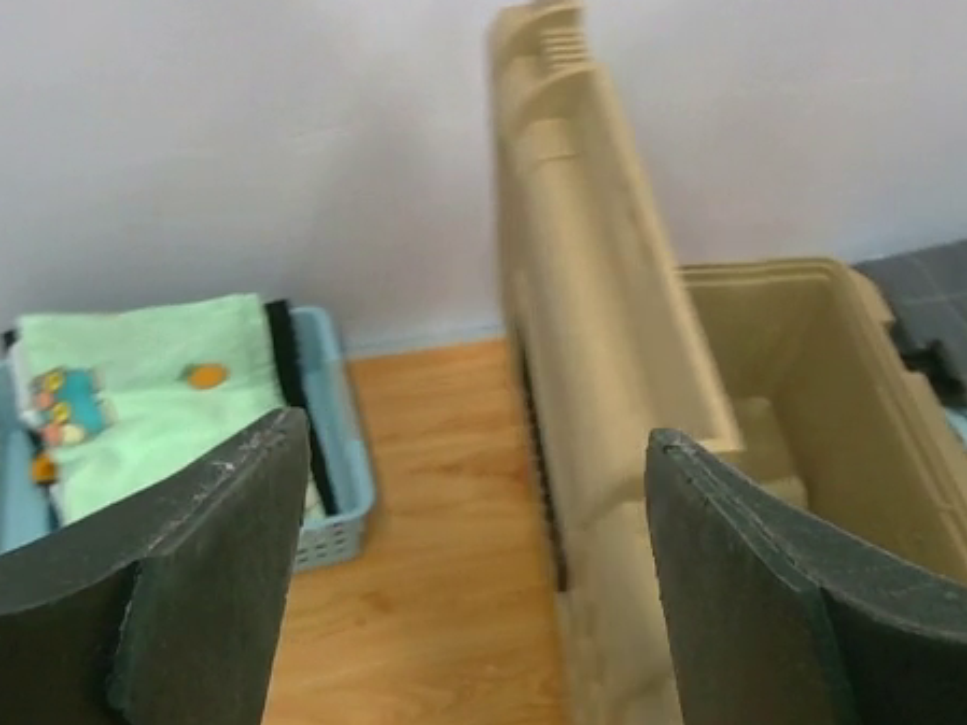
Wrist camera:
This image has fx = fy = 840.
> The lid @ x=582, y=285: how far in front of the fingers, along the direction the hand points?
5.6 in
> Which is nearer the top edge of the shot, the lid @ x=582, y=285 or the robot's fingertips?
The lid @ x=582, y=285
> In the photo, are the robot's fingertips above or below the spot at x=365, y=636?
Above
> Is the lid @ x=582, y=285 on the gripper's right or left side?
Right
